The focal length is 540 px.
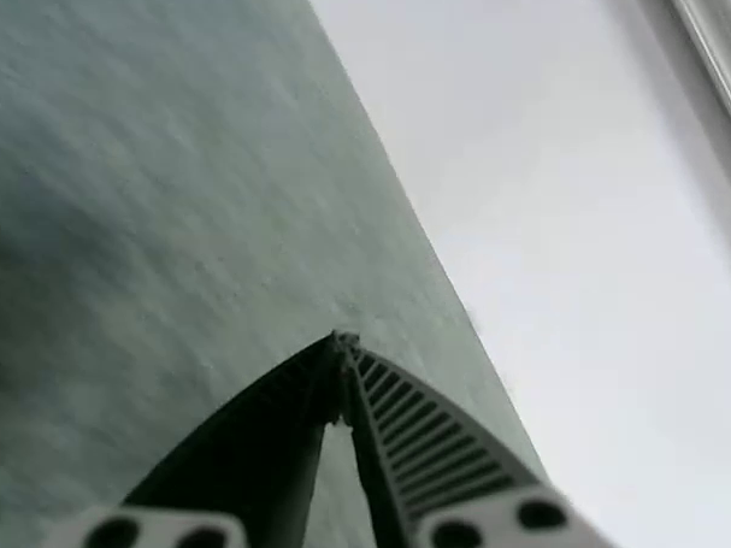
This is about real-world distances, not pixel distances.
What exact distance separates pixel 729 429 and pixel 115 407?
425 mm

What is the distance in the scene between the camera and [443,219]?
47.4 cm

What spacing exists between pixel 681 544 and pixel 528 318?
216 millimetres

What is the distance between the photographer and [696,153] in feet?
1.298

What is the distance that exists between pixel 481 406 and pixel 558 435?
0.097 metres

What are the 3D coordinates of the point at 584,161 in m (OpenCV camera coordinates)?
(0.173, -0.088, 0.429)

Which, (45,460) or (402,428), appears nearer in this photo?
(402,428)

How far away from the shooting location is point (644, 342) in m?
0.421

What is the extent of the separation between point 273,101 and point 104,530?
12.72 inches

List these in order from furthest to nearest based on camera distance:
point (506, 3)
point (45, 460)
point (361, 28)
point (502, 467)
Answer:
point (361, 28) → point (506, 3) → point (45, 460) → point (502, 467)

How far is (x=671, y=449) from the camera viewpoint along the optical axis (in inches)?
16.77

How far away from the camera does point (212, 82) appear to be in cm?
31.3

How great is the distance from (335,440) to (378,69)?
1.124 feet

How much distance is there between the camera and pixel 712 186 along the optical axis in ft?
1.293

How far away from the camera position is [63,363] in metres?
0.177

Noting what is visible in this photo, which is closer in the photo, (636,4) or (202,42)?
(202,42)

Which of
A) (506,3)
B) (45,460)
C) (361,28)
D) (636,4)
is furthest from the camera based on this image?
(361,28)

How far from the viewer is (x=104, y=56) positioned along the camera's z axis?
0.824 feet

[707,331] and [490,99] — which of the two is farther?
[490,99]

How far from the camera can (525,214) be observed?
44.7 centimetres

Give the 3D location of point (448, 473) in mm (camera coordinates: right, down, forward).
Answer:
(13, 32, 87)

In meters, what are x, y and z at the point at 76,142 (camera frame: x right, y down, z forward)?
(-0.115, -0.052, 0.218)

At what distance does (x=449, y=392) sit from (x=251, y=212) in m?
0.193
